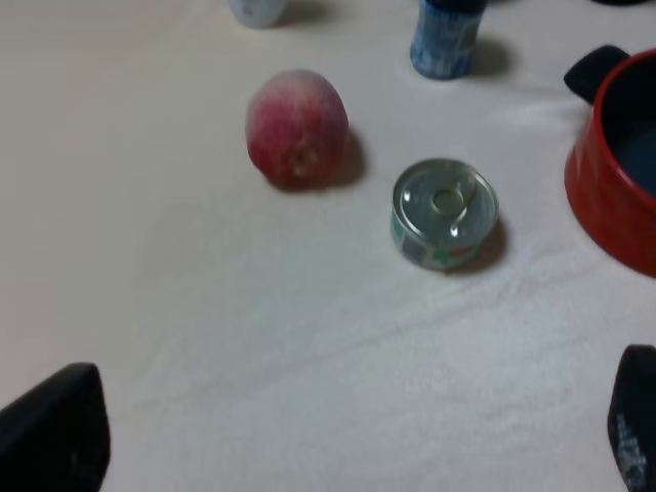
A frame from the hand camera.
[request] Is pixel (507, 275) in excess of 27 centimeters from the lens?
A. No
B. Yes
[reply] B.
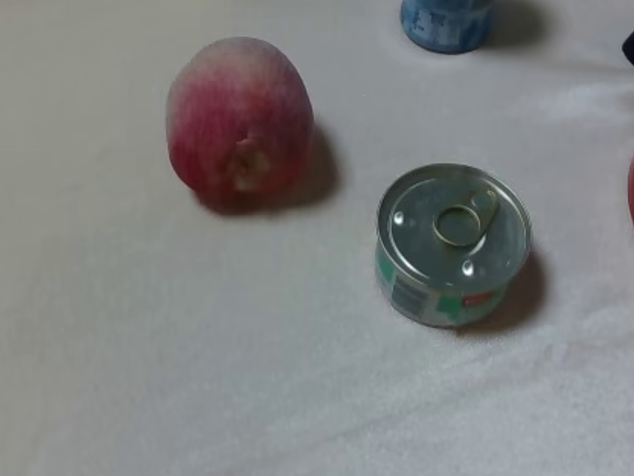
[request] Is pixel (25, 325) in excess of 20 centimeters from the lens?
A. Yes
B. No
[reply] A.
